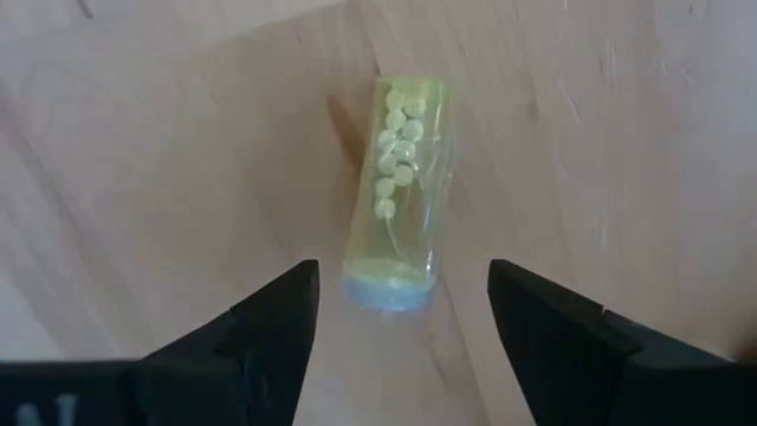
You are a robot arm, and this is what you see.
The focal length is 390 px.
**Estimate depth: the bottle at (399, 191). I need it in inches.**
4.4 in.

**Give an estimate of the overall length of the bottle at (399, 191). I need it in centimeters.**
6.9 cm.

